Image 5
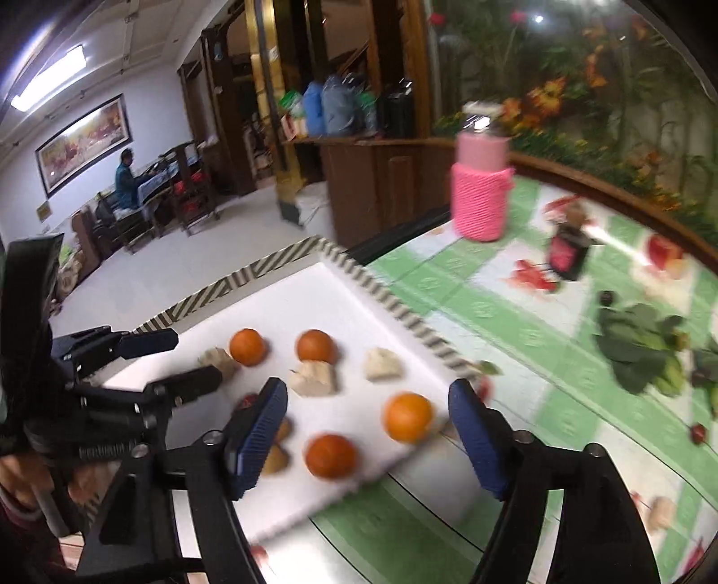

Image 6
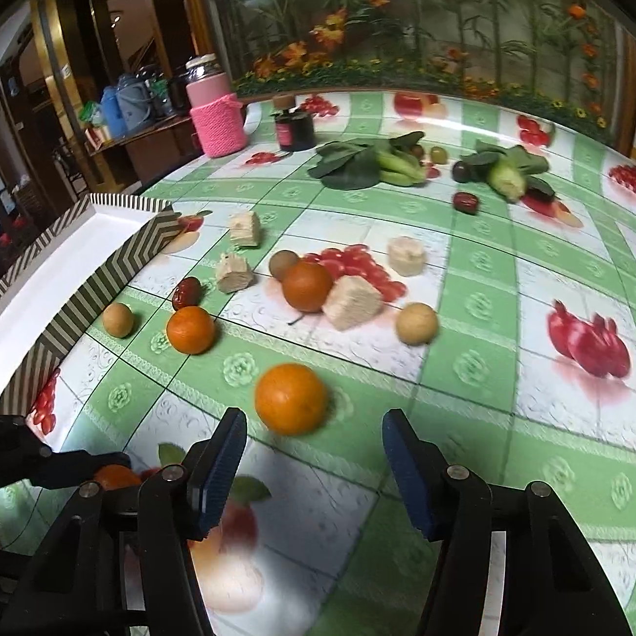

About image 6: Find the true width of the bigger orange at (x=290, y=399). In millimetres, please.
34 mm.
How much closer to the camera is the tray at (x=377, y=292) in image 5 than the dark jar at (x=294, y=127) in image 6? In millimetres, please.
116 mm.
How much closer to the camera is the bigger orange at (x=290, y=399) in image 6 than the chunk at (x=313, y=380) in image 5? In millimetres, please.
58 mm.
